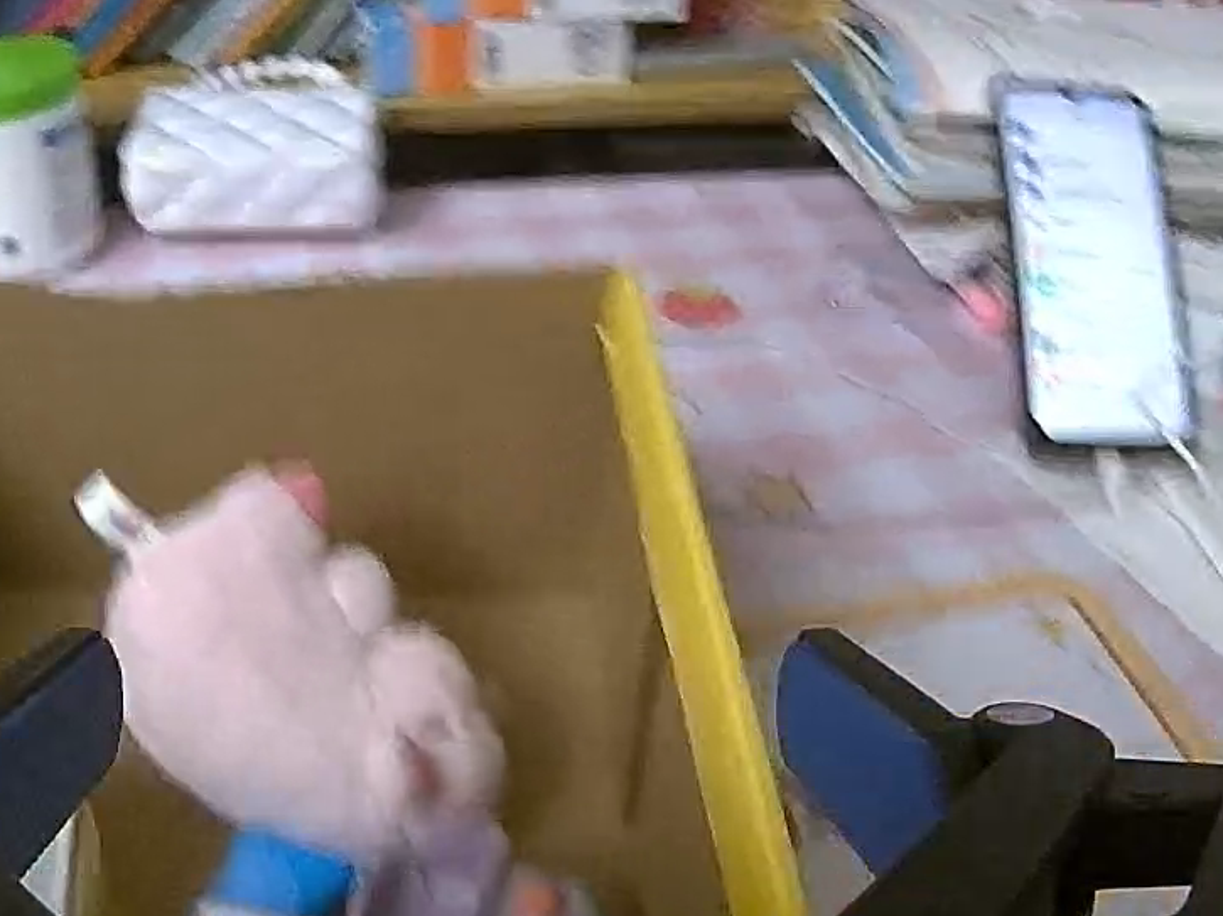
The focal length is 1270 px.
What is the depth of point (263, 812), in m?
0.284
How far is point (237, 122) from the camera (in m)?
0.595
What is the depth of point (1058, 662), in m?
0.361
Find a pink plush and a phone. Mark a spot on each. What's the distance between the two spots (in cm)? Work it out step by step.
Pink plush: pixel (323, 722), depth ≈ 28.3 cm
Phone: pixel (1100, 319), depth ≈ 44.0 cm
Difference across the image ≈ 29.8 cm
Depth difference = 44.0 - 28.3 = 15.7 cm
Distance = √(difference across the image² + depth difference²) = √(29.8² + 15.7²) = 33.7 cm
